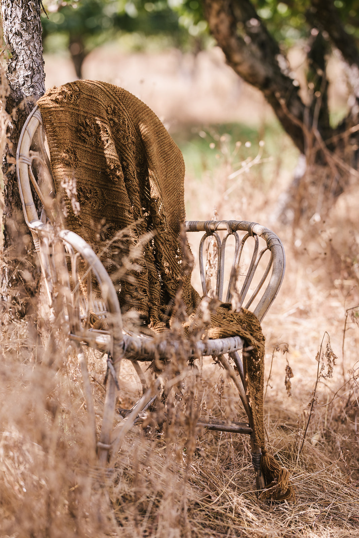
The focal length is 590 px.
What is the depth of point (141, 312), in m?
1.653
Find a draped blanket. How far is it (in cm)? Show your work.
Location: (138, 199)
Edges: (63, 86), (293, 493)
Apparent span = sqrt((293 - 63)**2 + (493 - 86)**2) = 467 px
Actual span ~ 133.7 cm
Depth = focal length * actual span / apparent span = 590 * 133.7 / 467 = 168.9 cm
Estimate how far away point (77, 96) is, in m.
1.627
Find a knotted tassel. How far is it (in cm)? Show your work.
Location: (275, 480)
Edges: (262, 448), (283, 500)
Apparent span = sqrt((283 - 262)**2 + (500 - 448)**2) = 56 px
Actual span ~ 15.3 cm
Depth = focal length * actual span / apparent span = 590 * 15.3 / 56 = 161.2 cm
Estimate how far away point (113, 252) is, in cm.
170.5
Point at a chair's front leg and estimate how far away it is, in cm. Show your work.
Location: (256, 464)
Edges: (252, 431), (261, 489)
Apparent span = sqrt((261 - 252)**2 + (489 - 431)**2) = 59 px
Actual span ~ 16.2 cm
Depth = focal length * actual span / apparent span = 590 * 16.2 / 59 = 162.0 cm
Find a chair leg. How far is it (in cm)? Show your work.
Location: (87, 395)
Edges: (78, 344), (95, 453)
Apparent span = sqrt((95 - 78)**2 + (453 - 344)**2) = 110 px
Actual span ~ 25.4 cm
Depth = focal length * actual span / apparent span = 590 * 25.4 / 110 = 136.2 cm
